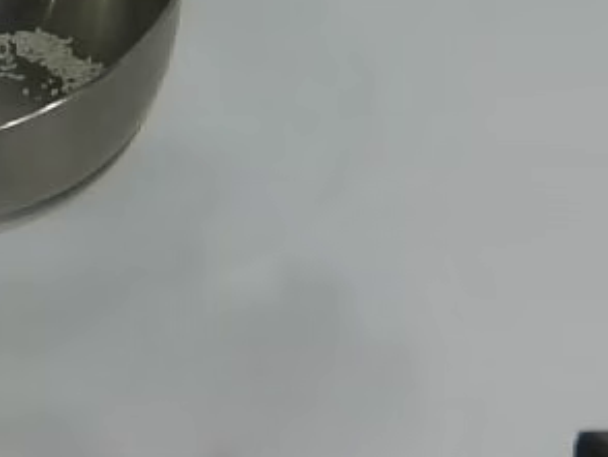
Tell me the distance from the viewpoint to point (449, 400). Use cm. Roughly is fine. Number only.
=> 39
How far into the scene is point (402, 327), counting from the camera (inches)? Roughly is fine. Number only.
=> 16
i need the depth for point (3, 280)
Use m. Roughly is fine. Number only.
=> 0.42
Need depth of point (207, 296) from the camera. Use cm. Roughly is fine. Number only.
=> 42
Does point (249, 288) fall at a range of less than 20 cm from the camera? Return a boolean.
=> false
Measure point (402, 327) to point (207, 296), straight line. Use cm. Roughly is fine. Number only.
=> 8
